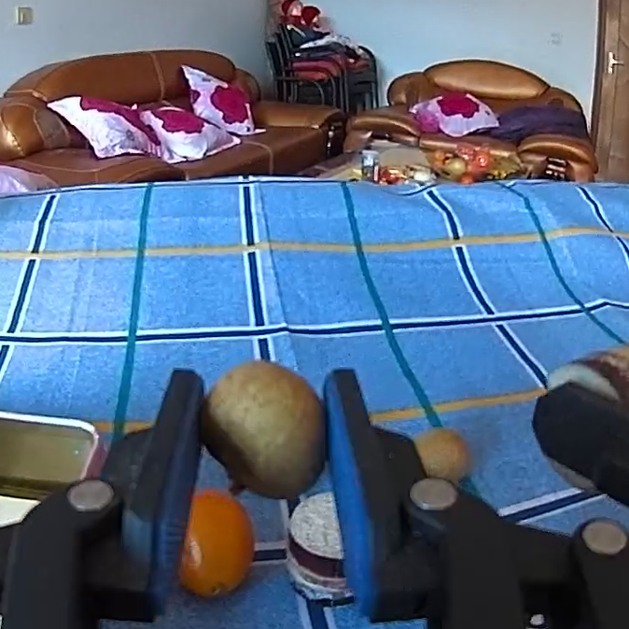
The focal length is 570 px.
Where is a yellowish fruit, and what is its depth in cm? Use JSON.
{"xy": [260, 415], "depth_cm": 10.5}
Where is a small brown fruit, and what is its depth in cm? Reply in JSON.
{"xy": [442, 450], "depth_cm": 22.4}
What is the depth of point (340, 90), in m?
3.86
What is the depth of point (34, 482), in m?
0.21
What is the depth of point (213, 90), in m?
3.13
